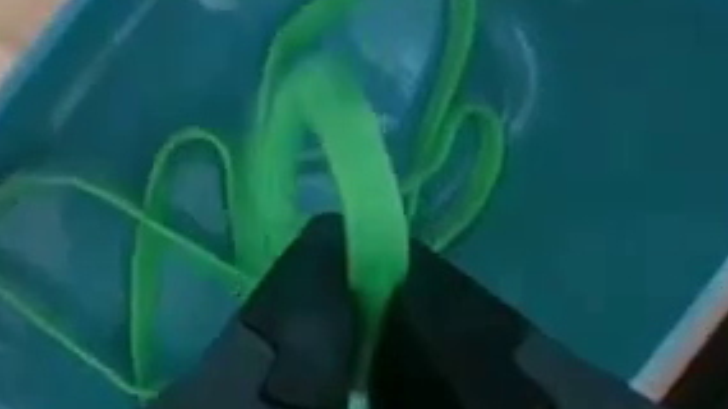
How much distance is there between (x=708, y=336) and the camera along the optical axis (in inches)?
8.48

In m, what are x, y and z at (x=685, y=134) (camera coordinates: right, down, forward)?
(0.054, -0.012, 0.144)

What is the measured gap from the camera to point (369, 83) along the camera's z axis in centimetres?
16.7

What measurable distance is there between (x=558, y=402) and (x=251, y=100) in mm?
109

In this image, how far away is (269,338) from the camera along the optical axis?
73 mm

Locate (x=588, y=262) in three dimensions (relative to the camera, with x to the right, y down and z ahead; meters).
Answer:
(0.039, 0.010, 0.154)

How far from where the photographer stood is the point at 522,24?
165 millimetres

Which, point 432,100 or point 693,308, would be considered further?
point 432,100

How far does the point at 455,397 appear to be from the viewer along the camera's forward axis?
7.1cm

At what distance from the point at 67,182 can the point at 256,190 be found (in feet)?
0.120

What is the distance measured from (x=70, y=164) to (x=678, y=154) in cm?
10.9

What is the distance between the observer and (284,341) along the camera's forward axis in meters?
0.072

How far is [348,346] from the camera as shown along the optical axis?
0.244 feet

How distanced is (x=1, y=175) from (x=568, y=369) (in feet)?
0.383

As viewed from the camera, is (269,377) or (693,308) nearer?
(269,377)

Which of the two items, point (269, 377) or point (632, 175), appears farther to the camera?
point (632, 175)

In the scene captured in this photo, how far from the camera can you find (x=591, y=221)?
0.518ft

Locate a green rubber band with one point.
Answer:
(330, 136)
